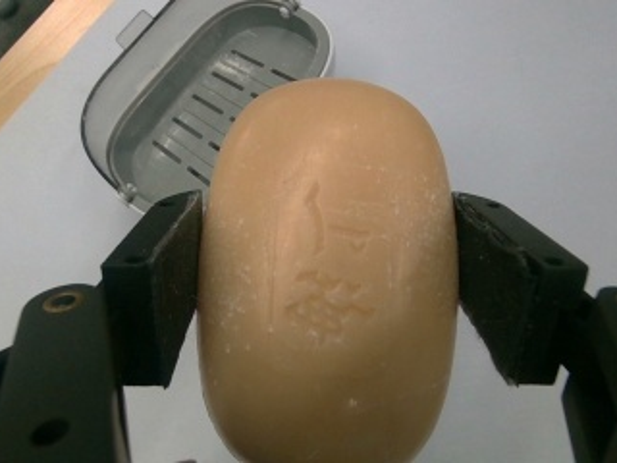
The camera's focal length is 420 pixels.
the grey case seen at (x=180, y=107) distance from viewpoint = 0.221 meters
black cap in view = No
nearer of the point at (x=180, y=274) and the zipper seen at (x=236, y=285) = Can't see any zipper
